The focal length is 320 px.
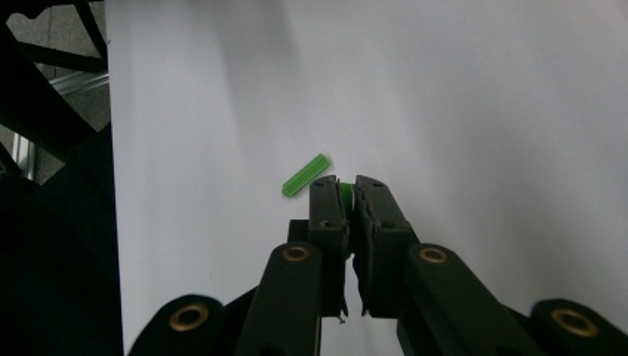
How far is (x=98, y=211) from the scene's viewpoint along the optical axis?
0.828 ft

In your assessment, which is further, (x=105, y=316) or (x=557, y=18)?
(x=105, y=316)

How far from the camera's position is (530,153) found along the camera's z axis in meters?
0.137

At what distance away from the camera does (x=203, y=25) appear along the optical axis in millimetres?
196

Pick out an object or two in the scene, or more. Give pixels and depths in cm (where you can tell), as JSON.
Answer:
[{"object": "small green peg", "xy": [344, 196]}, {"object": "matte white table", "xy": [458, 104], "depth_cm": 15.0}]

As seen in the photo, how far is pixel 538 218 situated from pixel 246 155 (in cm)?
13.1

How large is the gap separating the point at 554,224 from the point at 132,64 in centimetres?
23.3

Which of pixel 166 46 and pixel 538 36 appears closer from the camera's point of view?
pixel 538 36

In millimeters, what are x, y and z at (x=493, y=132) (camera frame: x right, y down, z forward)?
(80, -20, 142)

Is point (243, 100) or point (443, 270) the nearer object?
point (443, 270)

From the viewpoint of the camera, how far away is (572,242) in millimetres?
123

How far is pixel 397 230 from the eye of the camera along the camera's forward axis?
0.239 ft

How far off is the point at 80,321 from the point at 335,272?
8.32 inches

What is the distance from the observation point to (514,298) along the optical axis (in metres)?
0.120

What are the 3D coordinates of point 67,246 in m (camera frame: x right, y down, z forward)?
(-0.180, 0.050, 0.233)

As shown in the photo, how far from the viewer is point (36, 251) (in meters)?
0.215

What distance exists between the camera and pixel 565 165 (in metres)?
0.132

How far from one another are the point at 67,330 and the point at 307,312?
8.70 inches
